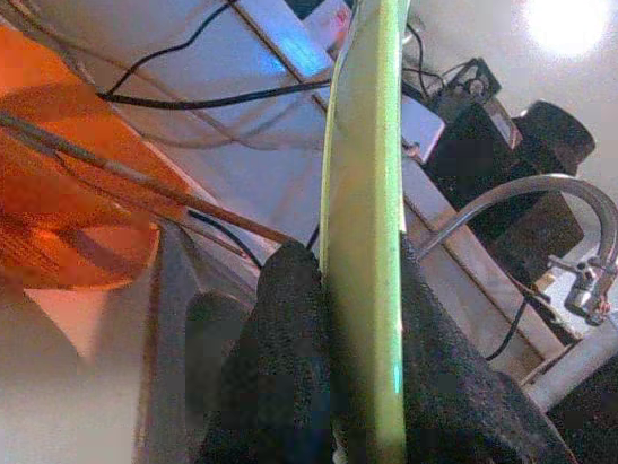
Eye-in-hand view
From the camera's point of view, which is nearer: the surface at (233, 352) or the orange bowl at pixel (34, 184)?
The surface at (233, 352) sits closer.
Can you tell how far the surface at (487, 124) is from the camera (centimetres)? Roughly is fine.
That's 66 cm.
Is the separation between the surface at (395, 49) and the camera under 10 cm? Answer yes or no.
yes
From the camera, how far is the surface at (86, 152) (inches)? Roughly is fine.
Roughly 11 in.
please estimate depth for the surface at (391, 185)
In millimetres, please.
I'd estimate 67 mm.
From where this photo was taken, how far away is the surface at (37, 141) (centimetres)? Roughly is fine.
Around 28 cm.
